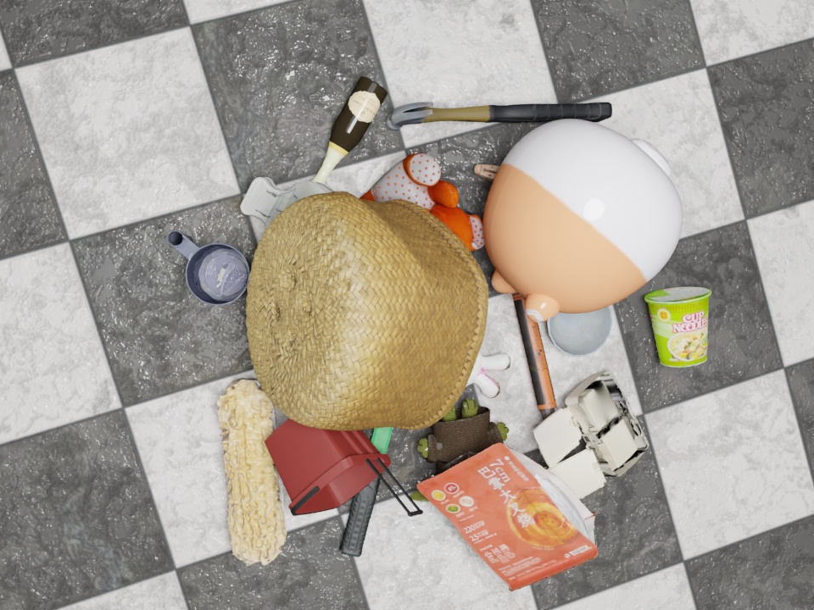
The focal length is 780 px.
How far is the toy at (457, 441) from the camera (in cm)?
115.5
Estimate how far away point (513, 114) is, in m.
1.127
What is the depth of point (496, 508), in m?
1.061
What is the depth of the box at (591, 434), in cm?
117.1
